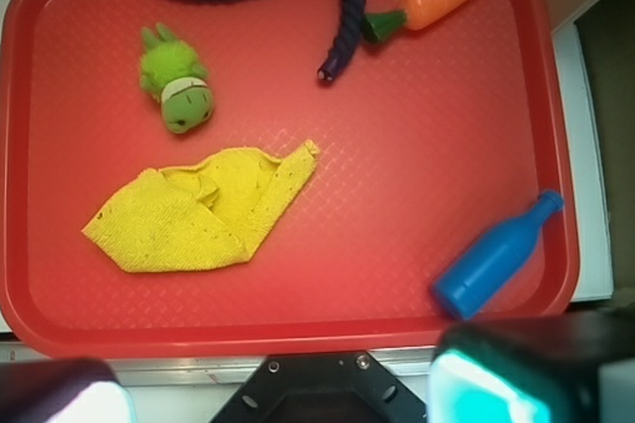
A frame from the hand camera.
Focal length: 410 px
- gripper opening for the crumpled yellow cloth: 7.7 centimetres
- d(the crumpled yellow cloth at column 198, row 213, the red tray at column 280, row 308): 9.1 centimetres
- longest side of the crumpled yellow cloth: 15.9 centimetres
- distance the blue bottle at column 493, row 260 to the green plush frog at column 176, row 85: 25.2 centimetres
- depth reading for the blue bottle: 28.1 centimetres
